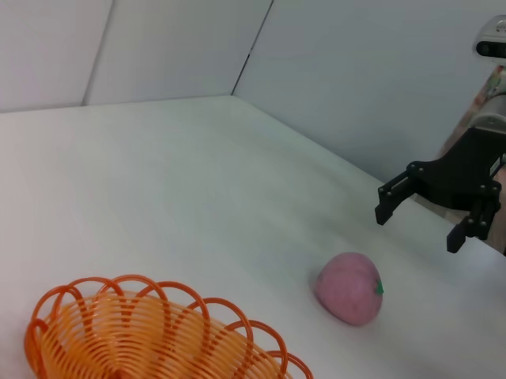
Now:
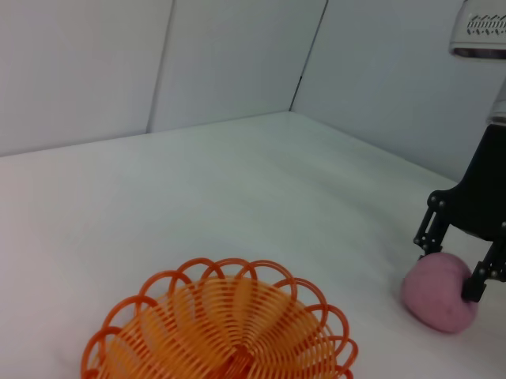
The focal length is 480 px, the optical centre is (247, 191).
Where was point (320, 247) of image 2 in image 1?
[246, 238]
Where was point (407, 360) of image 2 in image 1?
[314, 350]
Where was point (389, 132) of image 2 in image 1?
[324, 127]
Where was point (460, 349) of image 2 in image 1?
[362, 341]
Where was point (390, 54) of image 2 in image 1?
[332, 52]
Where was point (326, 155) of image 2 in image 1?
[262, 145]
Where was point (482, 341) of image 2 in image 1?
[383, 335]
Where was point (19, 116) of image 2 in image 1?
out of view
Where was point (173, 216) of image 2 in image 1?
[103, 197]
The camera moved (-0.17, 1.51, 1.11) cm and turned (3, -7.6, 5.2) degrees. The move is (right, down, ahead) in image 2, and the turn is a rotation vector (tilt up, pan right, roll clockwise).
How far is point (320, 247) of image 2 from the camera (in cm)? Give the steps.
In image 1: (246, 238)
Lens distortion: small
With the camera's turn undone = (246, 238) rotated by (-3, 7.6, -5.2) degrees = (316, 261)
Parallax in y = 261 - 247 = 14 px
Pixels from centre = 261 - 191 = 70 px
Depth = (focal length * move down - pixels from centre * move ahead) / parallax = (480 * 1.51 - 70 * 1.11) / 14 = (724.8 - 77.7) / 14 = 647.1 / 14 = 46.2 cm
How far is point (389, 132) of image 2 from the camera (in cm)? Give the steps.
In image 1: (324, 127)
Lens distortion: small
With the camera's turn undone = (324, 127) rotated by (-3, 7.6, -5.2) degrees = (385, 141)
Parallax in y = 141 - 132 = 9 px, too small to triangulate
Estimated depth ~ 83.3 cm
